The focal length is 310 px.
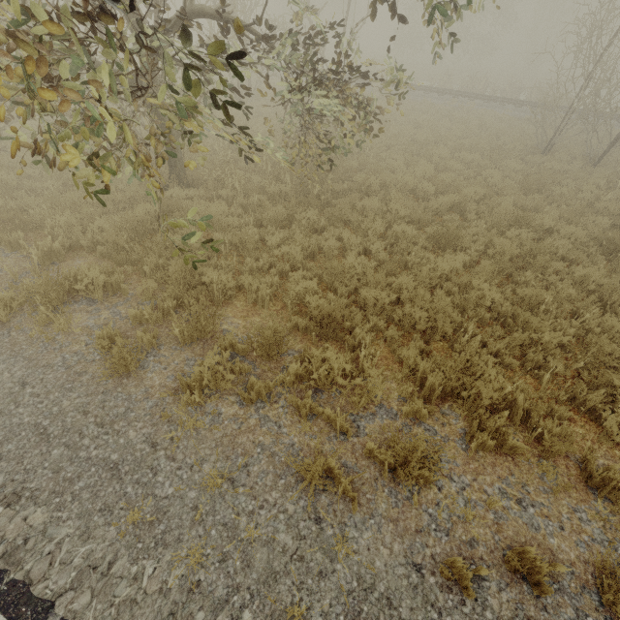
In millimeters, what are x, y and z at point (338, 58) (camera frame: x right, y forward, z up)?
(517, 5609, 4549)

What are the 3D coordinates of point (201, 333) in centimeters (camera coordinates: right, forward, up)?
(-165, 468, -36)

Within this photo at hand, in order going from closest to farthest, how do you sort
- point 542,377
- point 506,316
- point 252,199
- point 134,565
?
point 134,565 → point 542,377 → point 506,316 → point 252,199

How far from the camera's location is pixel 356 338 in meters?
4.98

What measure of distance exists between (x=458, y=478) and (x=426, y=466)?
0.42 metres

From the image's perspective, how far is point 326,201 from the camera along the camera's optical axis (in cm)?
859

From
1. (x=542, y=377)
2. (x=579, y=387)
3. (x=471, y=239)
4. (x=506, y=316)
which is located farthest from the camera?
(x=471, y=239)

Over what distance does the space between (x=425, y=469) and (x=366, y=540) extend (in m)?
0.91

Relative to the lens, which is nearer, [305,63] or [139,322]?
[139,322]

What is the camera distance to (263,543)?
2.97 m

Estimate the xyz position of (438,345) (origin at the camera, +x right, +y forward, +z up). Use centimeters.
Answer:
(219, 530, -60)

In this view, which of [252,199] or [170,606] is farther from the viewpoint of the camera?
[252,199]

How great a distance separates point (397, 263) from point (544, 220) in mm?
4586

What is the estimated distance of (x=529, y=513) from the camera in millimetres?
3352

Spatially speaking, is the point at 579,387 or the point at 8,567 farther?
the point at 579,387

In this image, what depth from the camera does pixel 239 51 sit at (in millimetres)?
2508

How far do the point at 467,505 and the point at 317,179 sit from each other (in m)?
7.54

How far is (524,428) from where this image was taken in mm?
4227

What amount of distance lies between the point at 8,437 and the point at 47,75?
12.9 feet

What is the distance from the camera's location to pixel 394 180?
30.8 feet

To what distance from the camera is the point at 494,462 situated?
3.74 m

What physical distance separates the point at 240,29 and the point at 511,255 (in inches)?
304

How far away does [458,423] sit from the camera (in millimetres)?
4094
